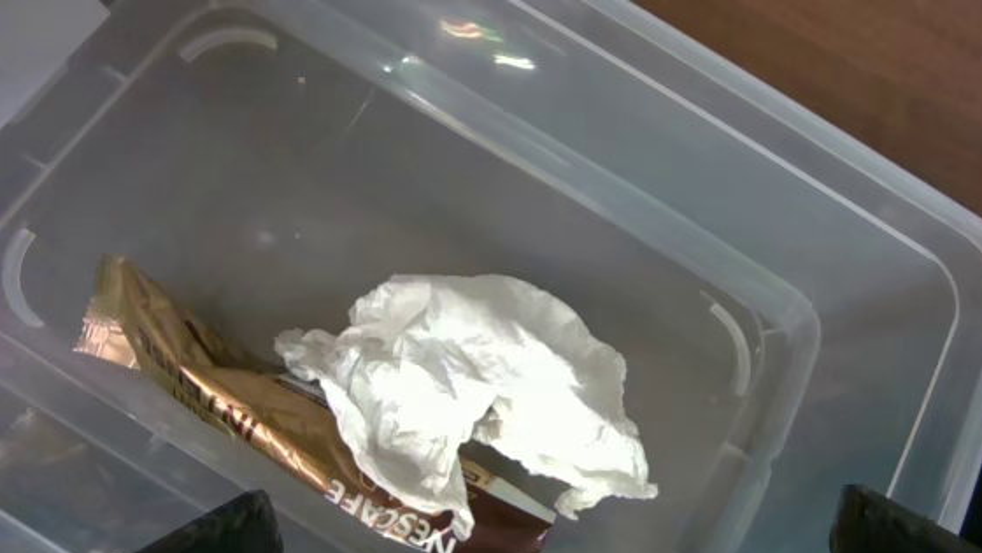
The remaining forward travel before the fingers are even with the brown wrapper located at [144, 334] is 94 mm.
In this image, the brown wrapper located at [144, 334] sits on the gripper's left.
